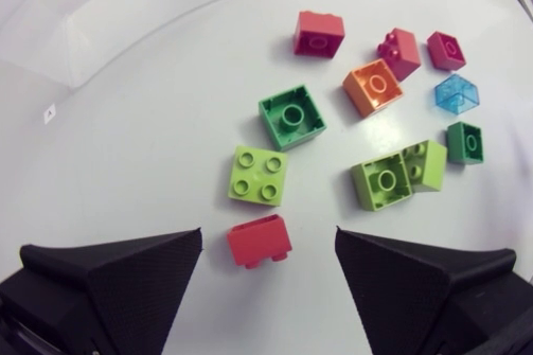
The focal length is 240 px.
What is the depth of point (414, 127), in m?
0.167
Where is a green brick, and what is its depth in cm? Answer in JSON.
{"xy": [294, 117], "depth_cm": 15.2}
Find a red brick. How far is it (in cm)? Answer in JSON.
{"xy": [260, 238], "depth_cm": 12.4}
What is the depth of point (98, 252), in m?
0.051
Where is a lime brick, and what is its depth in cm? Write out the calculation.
Position in the image: (260, 174)
Opposite edges: (253, 203), (261, 150)
Apparent span = sqrt((261 - 253)^2 + (203 - 150)^2) = 54 px
Actual span: about 3.2 cm
Depth = focal length * actual span / apparent span = 240 * 3.2 / 54 = 14.2 cm
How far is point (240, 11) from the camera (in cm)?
17.1
